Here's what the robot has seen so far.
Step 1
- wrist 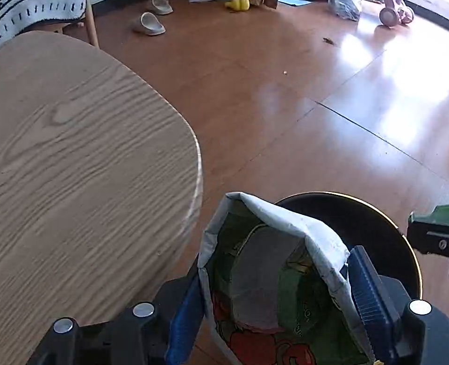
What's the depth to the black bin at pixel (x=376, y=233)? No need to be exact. 36 cm
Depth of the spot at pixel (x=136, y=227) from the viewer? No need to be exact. 14 cm
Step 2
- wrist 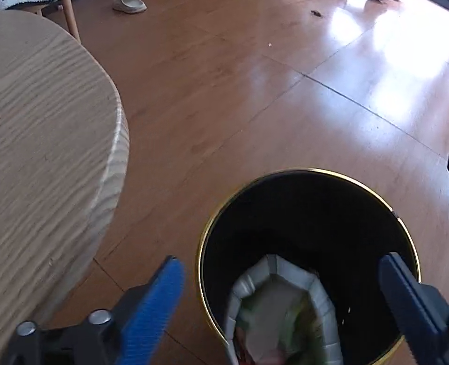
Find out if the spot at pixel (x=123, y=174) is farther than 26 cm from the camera No
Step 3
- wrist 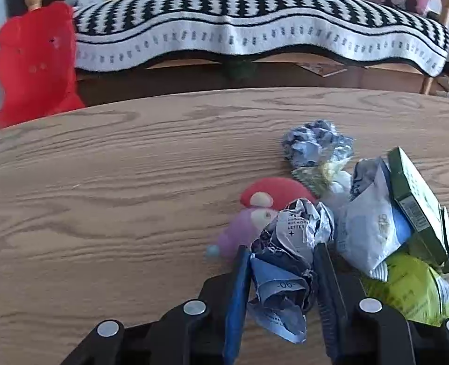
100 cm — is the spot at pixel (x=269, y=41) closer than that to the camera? Yes
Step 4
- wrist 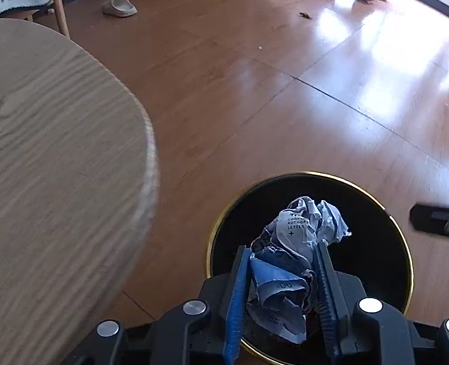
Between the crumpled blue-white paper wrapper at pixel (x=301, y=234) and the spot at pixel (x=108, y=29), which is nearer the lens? The crumpled blue-white paper wrapper at pixel (x=301, y=234)
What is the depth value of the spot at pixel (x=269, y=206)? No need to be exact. 37 cm
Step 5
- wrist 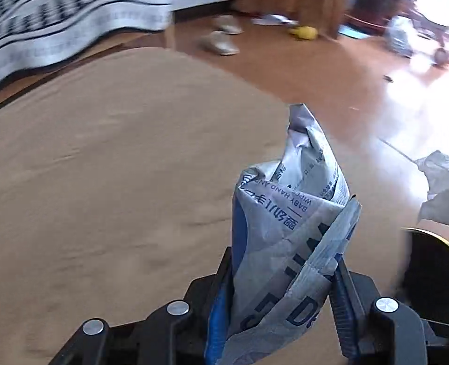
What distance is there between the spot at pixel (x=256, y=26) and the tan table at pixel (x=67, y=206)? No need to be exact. 183 cm
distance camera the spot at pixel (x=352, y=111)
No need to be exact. 105 cm
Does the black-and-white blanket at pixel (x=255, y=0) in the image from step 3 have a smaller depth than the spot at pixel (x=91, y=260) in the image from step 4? No
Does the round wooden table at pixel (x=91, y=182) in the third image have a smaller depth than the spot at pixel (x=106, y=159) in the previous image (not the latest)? No
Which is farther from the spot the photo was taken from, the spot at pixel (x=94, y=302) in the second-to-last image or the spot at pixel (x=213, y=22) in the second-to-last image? The spot at pixel (x=213, y=22) in the second-to-last image
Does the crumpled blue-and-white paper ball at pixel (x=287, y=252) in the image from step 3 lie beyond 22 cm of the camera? No
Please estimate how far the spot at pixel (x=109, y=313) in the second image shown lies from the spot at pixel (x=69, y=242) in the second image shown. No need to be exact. 3 cm
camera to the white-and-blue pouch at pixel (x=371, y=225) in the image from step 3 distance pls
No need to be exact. 15 cm
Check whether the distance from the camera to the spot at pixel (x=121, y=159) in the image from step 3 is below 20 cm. No
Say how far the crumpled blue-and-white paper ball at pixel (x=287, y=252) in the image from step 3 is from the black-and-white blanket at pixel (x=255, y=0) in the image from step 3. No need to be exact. 90 cm
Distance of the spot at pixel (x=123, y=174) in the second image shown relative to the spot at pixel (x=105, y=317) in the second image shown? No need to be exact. 6 cm
